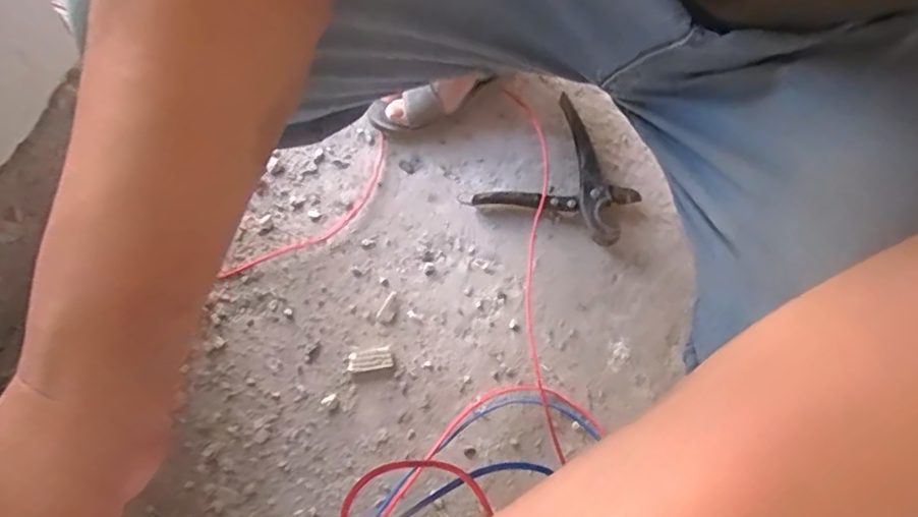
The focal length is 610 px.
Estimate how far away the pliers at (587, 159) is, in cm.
68.4
